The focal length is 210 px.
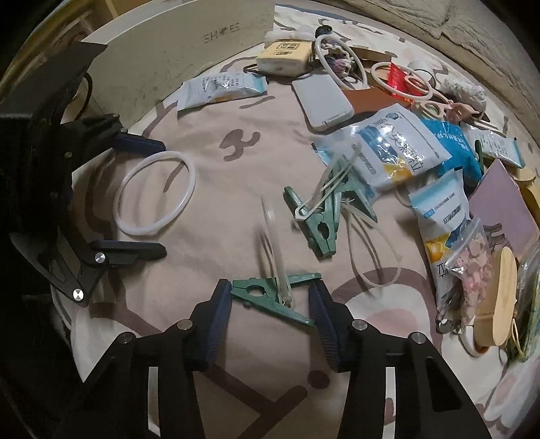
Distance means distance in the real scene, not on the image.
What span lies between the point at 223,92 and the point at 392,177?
0.17 m

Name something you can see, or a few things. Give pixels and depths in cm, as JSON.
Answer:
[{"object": "green clip", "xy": [270, 293], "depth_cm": 11.6}]

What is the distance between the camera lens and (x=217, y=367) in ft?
0.34

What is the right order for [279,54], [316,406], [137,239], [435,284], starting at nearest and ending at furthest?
[316,406] < [435,284] < [137,239] < [279,54]

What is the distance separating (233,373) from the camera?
0.10 metres

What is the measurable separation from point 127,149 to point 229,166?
0.345ft

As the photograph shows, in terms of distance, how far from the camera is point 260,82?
6.79 inches

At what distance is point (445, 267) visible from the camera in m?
0.11

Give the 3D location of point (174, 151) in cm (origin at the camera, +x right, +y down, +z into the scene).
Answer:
(-8.4, -6.9, 15.7)

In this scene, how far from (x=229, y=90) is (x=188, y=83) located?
2.62 inches

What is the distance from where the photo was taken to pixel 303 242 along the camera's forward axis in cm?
12.6

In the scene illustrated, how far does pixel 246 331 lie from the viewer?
111 mm

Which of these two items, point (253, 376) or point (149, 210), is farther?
point (149, 210)

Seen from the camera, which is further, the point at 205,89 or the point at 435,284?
the point at 205,89

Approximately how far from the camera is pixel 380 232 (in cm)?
12.5

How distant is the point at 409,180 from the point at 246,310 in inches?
5.46

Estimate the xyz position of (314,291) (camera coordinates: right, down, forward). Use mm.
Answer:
(23, 32, 106)

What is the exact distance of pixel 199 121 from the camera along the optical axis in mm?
167
